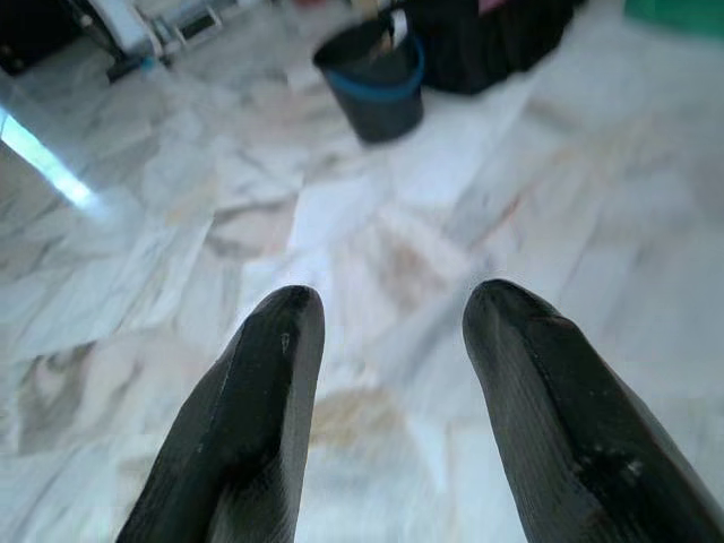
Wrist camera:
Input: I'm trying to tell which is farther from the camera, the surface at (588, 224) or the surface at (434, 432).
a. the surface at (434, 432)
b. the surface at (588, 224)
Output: b. the surface at (588, 224)
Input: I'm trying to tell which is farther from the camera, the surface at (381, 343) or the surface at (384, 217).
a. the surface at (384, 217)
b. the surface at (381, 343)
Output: a. the surface at (384, 217)
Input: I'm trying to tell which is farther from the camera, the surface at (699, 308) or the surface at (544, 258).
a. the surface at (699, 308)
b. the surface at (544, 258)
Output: b. the surface at (544, 258)
